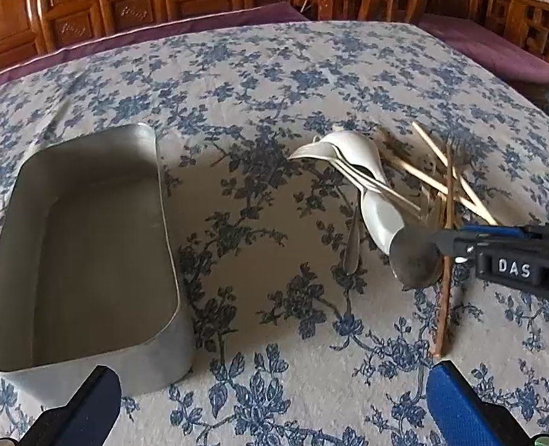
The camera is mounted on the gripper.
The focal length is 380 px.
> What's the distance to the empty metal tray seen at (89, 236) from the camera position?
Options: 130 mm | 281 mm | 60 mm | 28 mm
281 mm
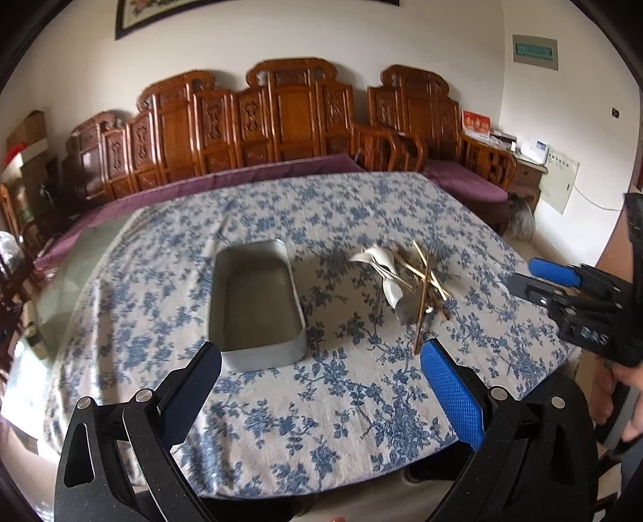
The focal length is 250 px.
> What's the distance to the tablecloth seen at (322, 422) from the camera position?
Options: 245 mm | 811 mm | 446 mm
245 mm
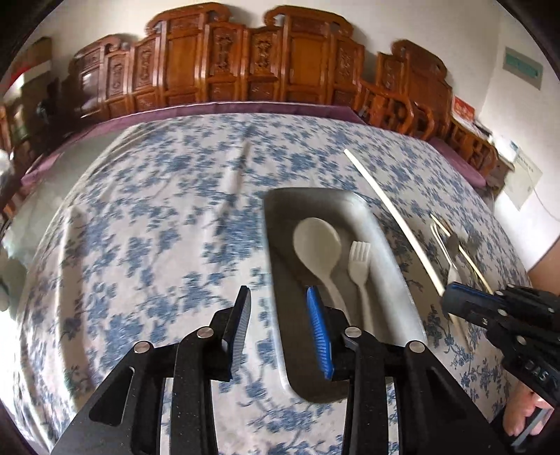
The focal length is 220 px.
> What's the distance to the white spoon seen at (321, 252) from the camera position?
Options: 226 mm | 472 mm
226 mm
